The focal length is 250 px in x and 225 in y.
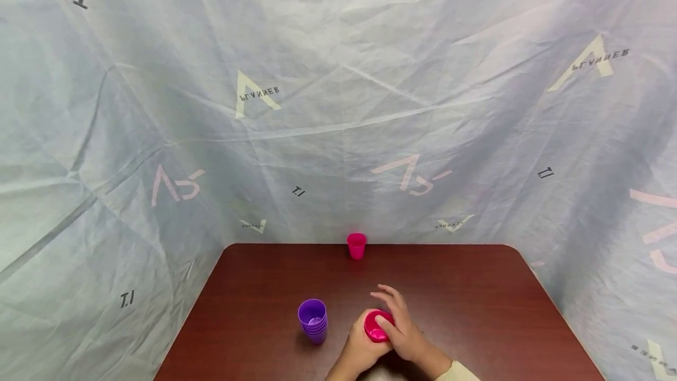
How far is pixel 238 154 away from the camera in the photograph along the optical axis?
1.924 ft

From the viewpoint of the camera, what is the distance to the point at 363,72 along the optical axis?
42.6cm

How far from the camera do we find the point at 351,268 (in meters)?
0.81

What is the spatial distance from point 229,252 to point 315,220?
1.230ft

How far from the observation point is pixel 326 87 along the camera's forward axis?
447 millimetres

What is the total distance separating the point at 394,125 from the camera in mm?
509

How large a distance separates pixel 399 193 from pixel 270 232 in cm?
47.3

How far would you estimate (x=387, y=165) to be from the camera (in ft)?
1.89

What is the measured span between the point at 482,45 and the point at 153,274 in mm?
791

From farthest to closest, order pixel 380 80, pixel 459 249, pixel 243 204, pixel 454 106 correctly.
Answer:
pixel 459 249
pixel 243 204
pixel 454 106
pixel 380 80

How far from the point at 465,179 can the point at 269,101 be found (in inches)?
19.87

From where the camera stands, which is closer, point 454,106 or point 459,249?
point 454,106

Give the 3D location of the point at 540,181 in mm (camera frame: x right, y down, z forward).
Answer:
(526, -26, 649)

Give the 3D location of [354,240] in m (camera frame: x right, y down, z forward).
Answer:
(0.054, 0.177, 0.800)

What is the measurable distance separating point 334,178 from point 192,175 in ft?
1.25

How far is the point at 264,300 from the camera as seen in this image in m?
0.72

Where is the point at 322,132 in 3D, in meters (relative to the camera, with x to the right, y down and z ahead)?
(-0.031, -0.131, 0.516)

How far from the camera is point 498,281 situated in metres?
0.74

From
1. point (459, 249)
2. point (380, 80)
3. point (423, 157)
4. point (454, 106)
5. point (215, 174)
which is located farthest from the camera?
point (459, 249)

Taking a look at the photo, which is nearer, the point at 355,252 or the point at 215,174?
the point at 215,174

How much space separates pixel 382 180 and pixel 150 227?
0.53 meters

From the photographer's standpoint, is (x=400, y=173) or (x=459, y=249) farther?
(x=459, y=249)

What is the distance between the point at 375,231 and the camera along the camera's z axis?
77.9cm
